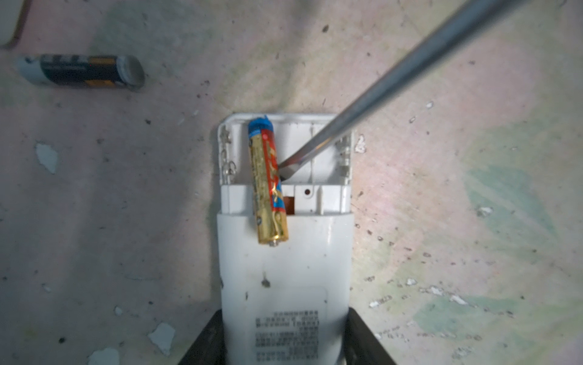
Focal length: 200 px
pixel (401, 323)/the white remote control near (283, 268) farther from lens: Pixel (401, 323).
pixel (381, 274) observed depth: 9.7 cm.
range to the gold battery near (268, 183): 6.8 cm.
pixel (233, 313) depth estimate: 7.8 cm.
